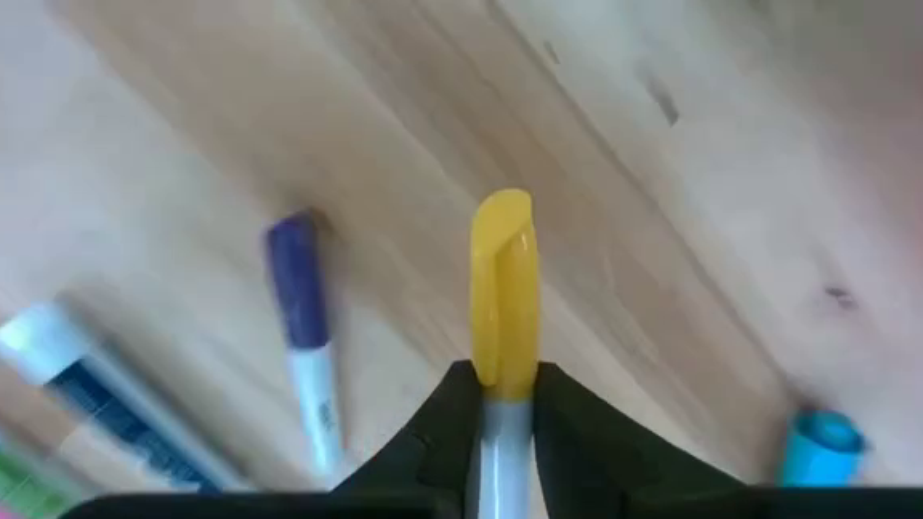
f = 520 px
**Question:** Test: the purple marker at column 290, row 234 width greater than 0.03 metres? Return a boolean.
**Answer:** false

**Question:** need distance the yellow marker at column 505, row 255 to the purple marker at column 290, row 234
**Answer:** My estimate is 2.7 inches.

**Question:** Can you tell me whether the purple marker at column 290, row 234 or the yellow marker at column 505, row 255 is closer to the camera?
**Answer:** The yellow marker, I think.

